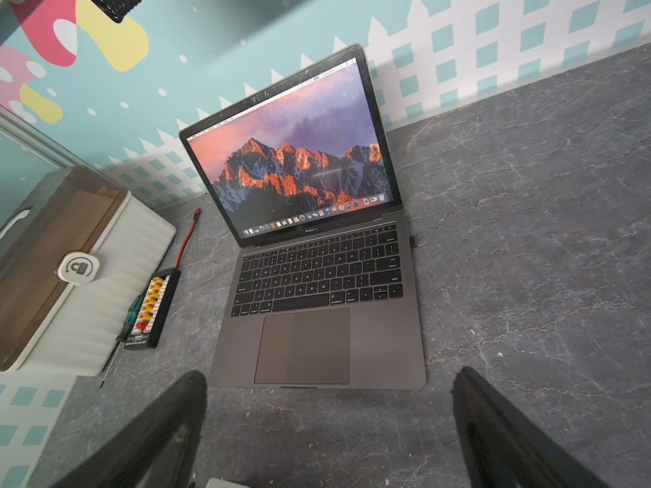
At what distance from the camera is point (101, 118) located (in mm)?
581

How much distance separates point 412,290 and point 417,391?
0.103m

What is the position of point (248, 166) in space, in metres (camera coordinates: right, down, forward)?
(-0.120, -0.114, 0.427)

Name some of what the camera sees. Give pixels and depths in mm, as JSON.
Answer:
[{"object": "slim dark-grey metal laptop", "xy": [384, 338], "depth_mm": 323}, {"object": "glossy translucent brown lid", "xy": [29, 275], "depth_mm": 445}, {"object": "dark grey veined tabletop", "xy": [578, 253], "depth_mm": 284}, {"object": "cream ribbed plastic box", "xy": [84, 321], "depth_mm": 501}]

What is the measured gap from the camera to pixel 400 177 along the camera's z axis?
1.436 feet

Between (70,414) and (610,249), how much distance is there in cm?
85.2

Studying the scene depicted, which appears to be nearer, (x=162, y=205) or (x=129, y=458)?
(x=129, y=458)

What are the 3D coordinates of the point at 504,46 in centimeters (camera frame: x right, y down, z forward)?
(28.0, -28.8, 41.4)

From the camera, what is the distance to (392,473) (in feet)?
0.884

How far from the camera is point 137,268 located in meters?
0.576

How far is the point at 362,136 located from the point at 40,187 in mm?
627

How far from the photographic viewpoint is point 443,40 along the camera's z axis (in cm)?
41.5

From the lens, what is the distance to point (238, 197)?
1.510 feet

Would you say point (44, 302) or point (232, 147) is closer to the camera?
point (232, 147)

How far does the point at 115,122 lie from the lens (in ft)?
1.933

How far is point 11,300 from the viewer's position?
42.9cm

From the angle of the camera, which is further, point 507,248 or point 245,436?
point 245,436

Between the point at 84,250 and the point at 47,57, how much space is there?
331mm
